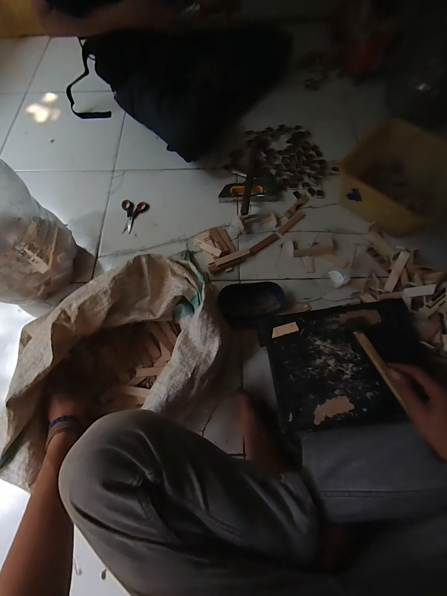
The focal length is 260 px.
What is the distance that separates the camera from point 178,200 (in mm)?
768

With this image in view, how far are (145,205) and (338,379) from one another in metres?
0.676

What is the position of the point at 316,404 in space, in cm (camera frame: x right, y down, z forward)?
(16.0, 18.5, 44.5)

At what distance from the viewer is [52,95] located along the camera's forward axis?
36.75 inches

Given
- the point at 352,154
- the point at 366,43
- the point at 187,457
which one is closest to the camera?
the point at 187,457

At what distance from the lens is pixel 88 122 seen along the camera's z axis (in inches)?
34.98

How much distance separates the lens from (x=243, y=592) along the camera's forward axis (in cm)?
32.3

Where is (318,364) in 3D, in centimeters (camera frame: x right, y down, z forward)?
(17.3, 12.1, 46.7)

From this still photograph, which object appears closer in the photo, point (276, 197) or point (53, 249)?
point (53, 249)

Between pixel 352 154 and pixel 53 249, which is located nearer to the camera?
pixel 53 249

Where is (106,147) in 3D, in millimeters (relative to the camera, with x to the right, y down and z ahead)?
(-386, -496, 851)

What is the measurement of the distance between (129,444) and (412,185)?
89.3 centimetres

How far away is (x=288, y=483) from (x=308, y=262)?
48.7cm

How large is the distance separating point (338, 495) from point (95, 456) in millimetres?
368

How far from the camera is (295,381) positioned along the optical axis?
458mm

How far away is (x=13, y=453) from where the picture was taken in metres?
0.426

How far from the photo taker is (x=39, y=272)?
610 mm

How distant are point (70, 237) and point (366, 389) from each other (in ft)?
2.441

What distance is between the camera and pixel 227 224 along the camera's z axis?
736mm

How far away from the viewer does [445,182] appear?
622mm

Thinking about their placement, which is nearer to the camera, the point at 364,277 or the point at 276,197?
the point at 364,277

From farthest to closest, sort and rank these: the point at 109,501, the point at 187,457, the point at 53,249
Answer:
1. the point at 53,249
2. the point at 187,457
3. the point at 109,501

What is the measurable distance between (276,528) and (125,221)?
2.502ft
